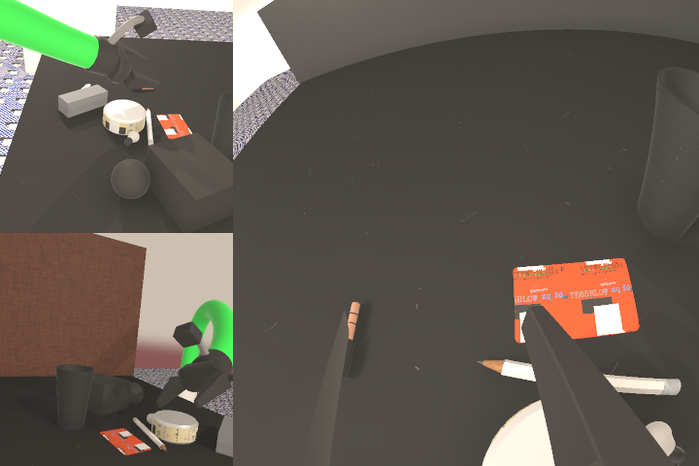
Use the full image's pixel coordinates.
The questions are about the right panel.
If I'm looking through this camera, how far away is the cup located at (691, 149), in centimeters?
12.4 cm
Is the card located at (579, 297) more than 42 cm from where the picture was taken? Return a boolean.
false
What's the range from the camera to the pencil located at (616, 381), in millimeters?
138 mm
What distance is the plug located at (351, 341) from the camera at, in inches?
6.9 in
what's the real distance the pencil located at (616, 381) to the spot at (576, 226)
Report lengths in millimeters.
117 mm
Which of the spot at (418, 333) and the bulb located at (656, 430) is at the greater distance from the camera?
the spot at (418, 333)
